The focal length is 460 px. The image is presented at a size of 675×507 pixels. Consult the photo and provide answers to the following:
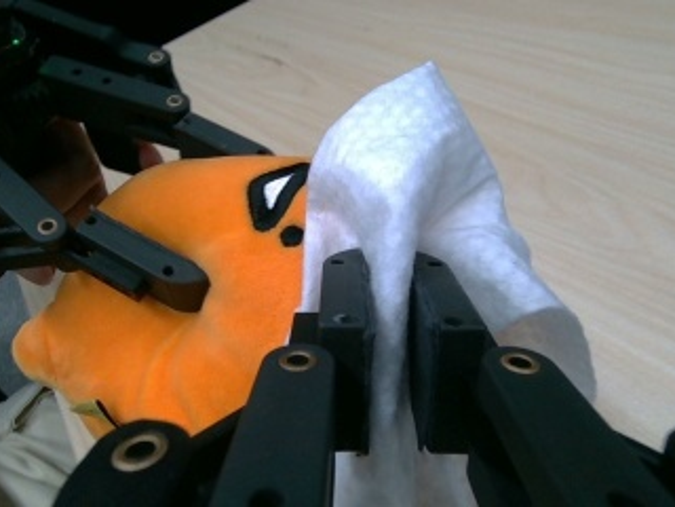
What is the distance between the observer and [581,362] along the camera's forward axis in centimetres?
10.4

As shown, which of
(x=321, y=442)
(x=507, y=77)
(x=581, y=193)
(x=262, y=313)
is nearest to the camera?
(x=321, y=442)

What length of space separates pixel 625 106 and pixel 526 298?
22.5 cm

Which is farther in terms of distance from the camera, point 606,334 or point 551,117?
point 551,117

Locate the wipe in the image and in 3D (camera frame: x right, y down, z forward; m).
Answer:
(416, 212), at (0.016, -0.008, 0.093)

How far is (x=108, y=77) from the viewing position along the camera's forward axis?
157 millimetres

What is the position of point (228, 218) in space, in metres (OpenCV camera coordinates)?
(-0.033, -0.011, 0.140)

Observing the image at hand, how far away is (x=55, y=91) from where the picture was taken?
157 millimetres

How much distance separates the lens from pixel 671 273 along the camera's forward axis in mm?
183

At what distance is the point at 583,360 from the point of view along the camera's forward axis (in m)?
0.104

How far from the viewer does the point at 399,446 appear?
8.3 centimetres

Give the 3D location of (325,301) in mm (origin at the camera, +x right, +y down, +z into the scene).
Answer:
(-2, 8, 78)

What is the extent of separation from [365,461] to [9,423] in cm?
34.4

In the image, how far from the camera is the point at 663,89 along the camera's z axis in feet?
0.855

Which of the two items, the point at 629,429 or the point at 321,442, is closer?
the point at 321,442

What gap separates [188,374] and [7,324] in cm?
149.8

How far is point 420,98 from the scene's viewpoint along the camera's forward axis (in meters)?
0.104

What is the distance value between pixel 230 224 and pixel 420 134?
0.067 meters
